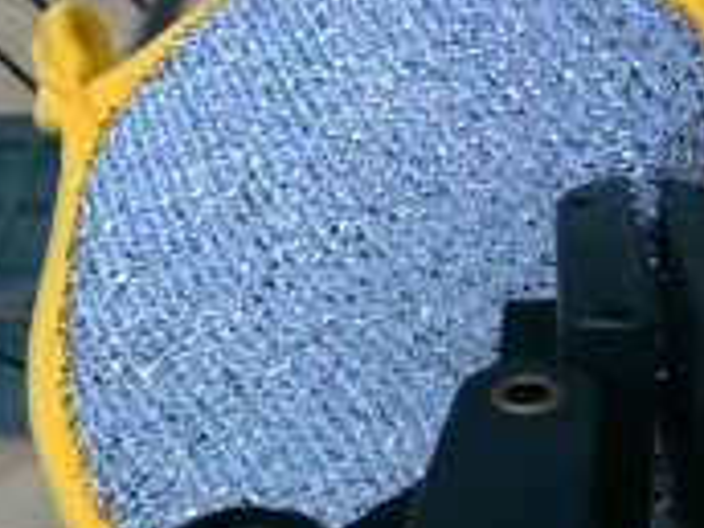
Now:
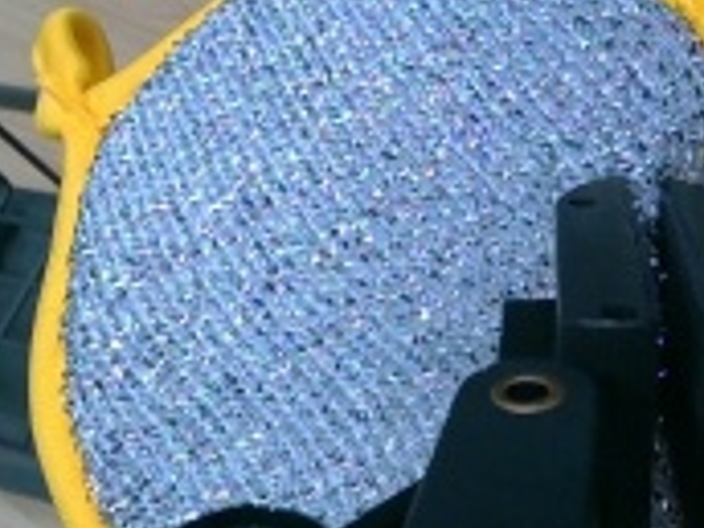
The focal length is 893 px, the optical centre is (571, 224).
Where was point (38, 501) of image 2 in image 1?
out of view
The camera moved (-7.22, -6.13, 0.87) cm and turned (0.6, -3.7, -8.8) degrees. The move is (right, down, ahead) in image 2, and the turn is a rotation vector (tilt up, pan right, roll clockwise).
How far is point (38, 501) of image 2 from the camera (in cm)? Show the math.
Same point in image 1: out of view, so can't triangulate
Depth ≈ 28.7 cm
